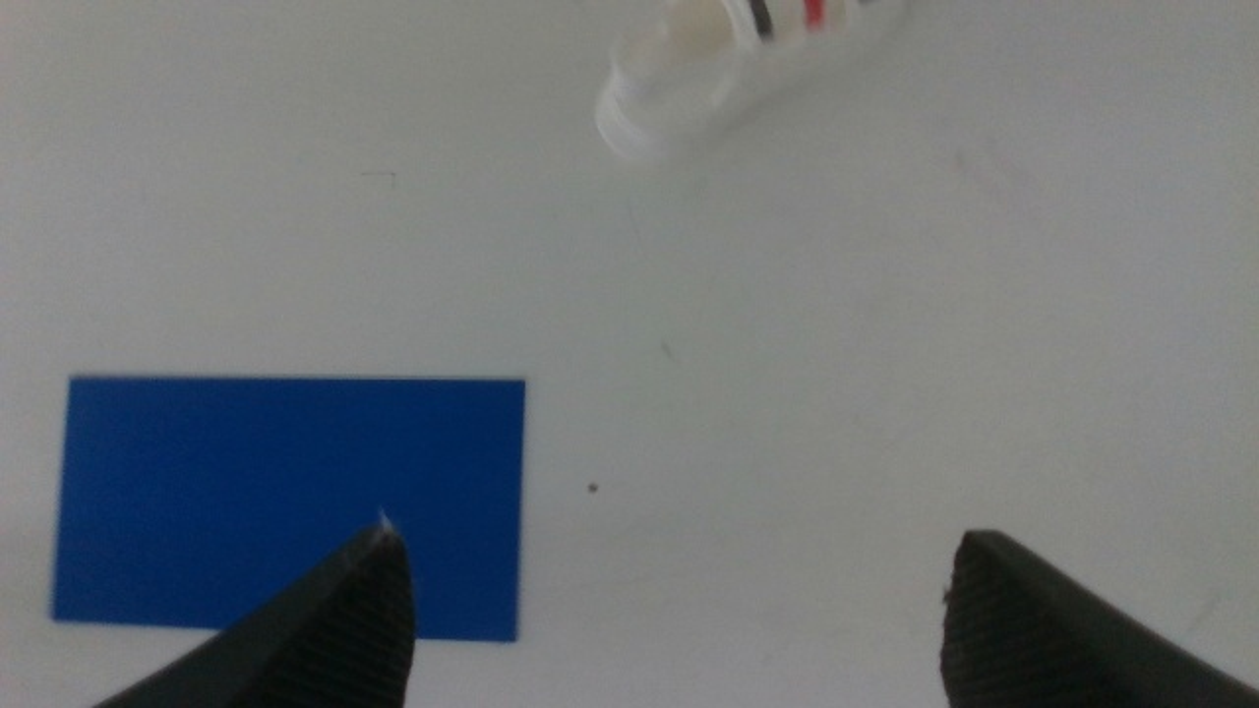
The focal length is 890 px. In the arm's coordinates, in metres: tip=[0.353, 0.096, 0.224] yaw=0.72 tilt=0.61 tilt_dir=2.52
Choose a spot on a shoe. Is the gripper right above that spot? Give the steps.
Shoe: pixel (738, 61)
Going straight down, the gripper lands at: (736, 586)
Offset right in the picture: about 0.006 m
Offset up in the picture: about 0.205 m
Picture right, in the arm's axes = (cos(yaw), sin(yaw)) = (cos(0.72), sin(0.72)) = (0.752, 0.659)
Picture up, in the arm's axes = (-sin(yaw), cos(yaw)) = (-0.659, 0.752)
Move = offset right * picture right + offset up * picture up = 0.006 * (0.752, 0.659) + 0.205 * (-0.659, 0.752) = (-0.131, 0.158) m
Target = tip + move = (0.353, 0.096) + (-0.131, 0.158) = (0.222, 0.254) m
Distance to move = sqrt((-0.131)^2 + 0.158^2) = 0.205 m
Lined up (within 0.02 m)? 0.205 >= 0.02, so no
